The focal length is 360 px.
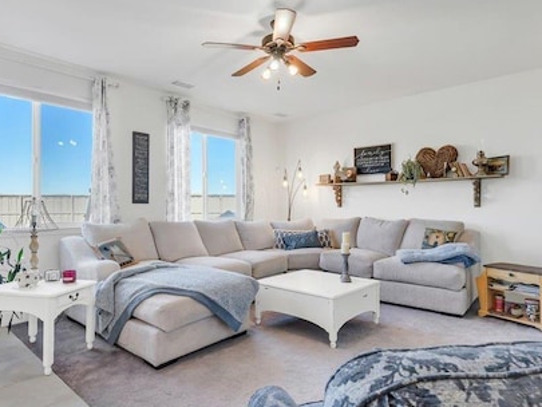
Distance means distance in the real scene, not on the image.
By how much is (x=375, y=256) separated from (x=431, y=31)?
251cm

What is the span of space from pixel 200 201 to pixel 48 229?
2.22m

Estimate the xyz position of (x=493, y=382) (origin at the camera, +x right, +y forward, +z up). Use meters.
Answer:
(0.24, 0.42, -0.19)

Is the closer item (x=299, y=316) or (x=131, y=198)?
(x=299, y=316)

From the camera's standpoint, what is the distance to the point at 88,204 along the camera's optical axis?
154 inches

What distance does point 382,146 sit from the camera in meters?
5.30

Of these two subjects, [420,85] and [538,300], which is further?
[420,85]

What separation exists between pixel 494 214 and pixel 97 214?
4596mm

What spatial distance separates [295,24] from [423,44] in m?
1.29

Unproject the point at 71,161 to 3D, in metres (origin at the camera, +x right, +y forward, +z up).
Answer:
(-2.22, 3.83, 0.47)

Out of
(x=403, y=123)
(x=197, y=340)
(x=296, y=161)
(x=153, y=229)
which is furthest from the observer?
(x=296, y=161)

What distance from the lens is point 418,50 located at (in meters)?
3.51

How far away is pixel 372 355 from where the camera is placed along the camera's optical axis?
483mm

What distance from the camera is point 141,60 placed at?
358 cm

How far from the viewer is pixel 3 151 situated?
334 cm

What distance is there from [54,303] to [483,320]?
12.2 ft

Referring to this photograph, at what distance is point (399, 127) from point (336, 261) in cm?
209

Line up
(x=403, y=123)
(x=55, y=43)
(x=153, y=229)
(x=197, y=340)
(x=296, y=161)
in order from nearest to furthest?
(x=197, y=340), (x=55, y=43), (x=153, y=229), (x=403, y=123), (x=296, y=161)

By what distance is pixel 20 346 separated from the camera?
268 centimetres

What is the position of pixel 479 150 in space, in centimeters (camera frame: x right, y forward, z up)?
(247, 454, 63)

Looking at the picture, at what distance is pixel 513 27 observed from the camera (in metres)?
3.13

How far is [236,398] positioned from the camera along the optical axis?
6.81ft

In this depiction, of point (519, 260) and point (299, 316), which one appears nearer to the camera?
point (299, 316)
